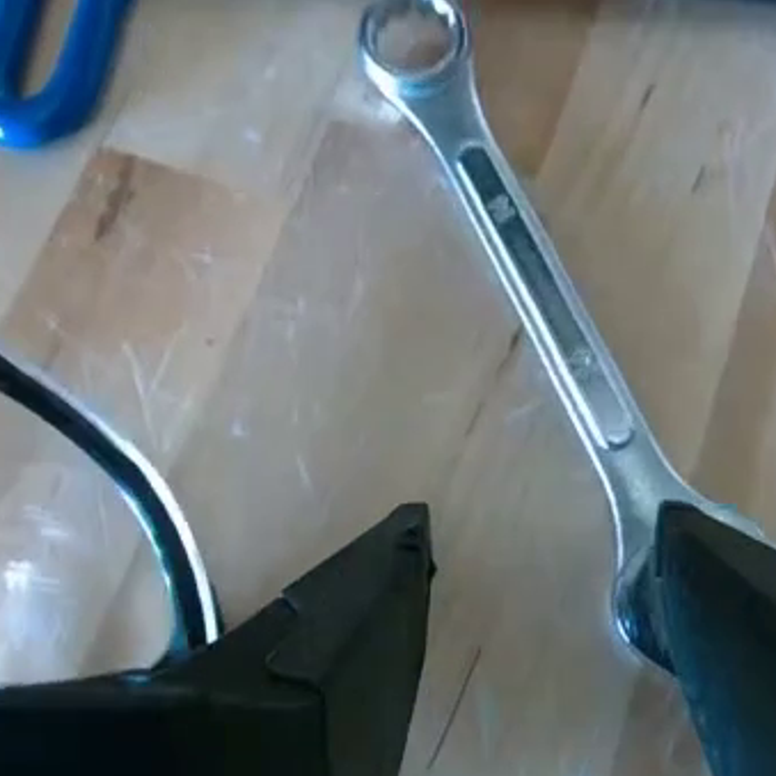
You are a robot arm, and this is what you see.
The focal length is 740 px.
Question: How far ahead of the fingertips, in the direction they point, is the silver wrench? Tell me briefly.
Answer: Around 6.4 centimeters forward.

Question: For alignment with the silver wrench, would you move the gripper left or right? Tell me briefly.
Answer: Left!

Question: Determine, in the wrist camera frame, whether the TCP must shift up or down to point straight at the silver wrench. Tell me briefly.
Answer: Up, toward the silver wrench.

